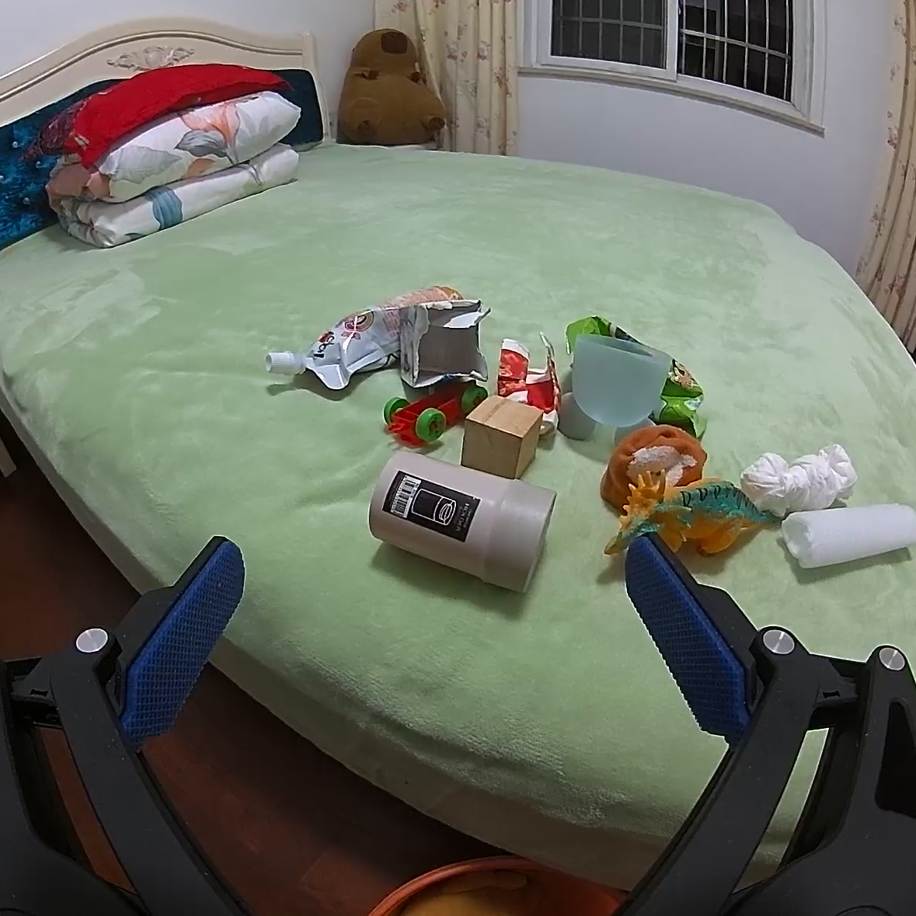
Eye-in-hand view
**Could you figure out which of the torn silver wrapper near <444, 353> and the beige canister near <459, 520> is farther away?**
the torn silver wrapper

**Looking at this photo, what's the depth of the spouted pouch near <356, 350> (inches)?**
14.3 inches

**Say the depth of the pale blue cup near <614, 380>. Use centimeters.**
28.1 centimeters

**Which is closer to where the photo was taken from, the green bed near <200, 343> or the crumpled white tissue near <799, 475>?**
the crumpled white tissue

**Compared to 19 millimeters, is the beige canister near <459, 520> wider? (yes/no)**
yes

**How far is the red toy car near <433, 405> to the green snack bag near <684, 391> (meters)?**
0.166 meters

